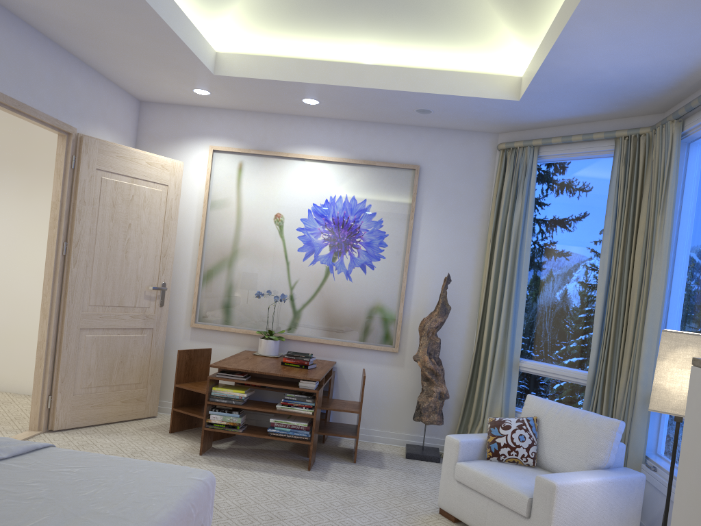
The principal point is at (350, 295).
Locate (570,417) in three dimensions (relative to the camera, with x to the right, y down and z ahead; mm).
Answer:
(1180, 653, 3249)

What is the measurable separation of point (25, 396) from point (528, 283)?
4127mm

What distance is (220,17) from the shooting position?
387 cm

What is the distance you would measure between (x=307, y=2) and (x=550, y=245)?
2.32 m

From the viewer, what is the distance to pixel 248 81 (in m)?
4.06

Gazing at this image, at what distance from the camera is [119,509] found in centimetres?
177

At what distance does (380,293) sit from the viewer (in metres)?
4.76

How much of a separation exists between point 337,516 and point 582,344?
6.76 feet

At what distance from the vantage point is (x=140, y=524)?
171 centimetres

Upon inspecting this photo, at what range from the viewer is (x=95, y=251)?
13.8 feet

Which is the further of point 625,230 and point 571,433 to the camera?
point 625,230

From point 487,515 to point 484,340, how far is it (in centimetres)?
167

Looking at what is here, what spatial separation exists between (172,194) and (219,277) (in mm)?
732

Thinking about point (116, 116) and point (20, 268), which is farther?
point (20, 268)

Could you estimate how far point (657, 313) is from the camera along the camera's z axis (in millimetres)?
3447

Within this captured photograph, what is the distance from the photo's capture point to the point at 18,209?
16.5 ft

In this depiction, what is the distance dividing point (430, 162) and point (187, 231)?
2014 millimetres

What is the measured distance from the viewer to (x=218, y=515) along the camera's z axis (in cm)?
307

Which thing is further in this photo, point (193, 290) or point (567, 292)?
point (193, 290)

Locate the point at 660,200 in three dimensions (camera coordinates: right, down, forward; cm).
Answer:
(180, -55, 352)

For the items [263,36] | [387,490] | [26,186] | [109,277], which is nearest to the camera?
[387,490]

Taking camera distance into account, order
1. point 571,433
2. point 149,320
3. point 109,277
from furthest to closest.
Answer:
1. point 149,320
2. point 109,277
3. point 571,433

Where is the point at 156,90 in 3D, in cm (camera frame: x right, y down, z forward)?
(-145, -154, 453)
